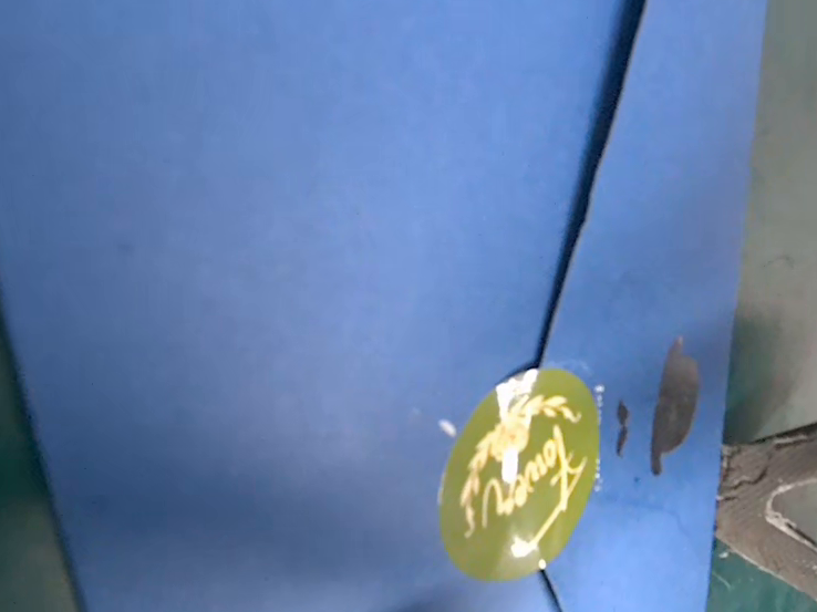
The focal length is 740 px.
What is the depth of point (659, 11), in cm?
10.6
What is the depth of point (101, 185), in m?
0.06
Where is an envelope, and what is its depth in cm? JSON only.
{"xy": [348, 16], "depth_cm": 7.3}
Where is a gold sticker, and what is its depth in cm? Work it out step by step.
Location: (517, 481)
Edge pixels: (482, 579), (558, 370)
Size in the image = sqrt((558 - 482)**2 + (579 - 370)**2) = 222 px
Actual size ~ 3.1 cm
Distance = focal length * actual size / size in the image = 740 * 3.1 / 222 = 10.3 cm
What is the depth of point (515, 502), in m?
0.11
